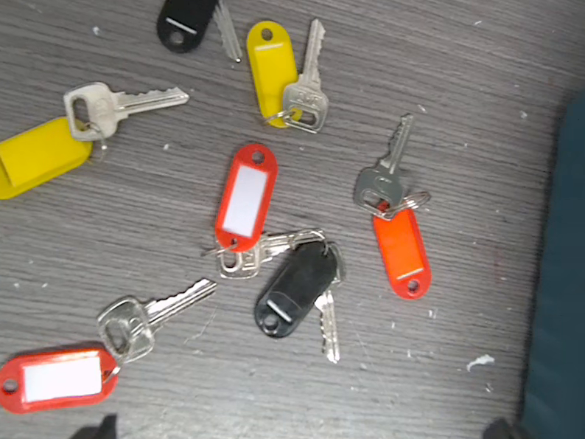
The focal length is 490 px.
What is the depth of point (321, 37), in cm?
25.0
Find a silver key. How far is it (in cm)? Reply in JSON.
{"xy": [99, 108], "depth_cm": 22.1}
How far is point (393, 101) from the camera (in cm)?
25.8
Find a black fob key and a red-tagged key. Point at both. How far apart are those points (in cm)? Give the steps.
Black fob key: pixel (305, 277), depth ≈ 23.4 cm
Red-tagged key: pixel (242, 218), depth ≈ 23.1 cm
Gap across the image ≈ 4.0 cm
Depth gap = 23.4 - 23.1 = 0.3 cm
Straight-line distance = sqrt(gap across the image^2 + depth gap^2) = sqrt(4.0^2 + 0.3^2) = 4.0 cm
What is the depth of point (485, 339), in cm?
26.1
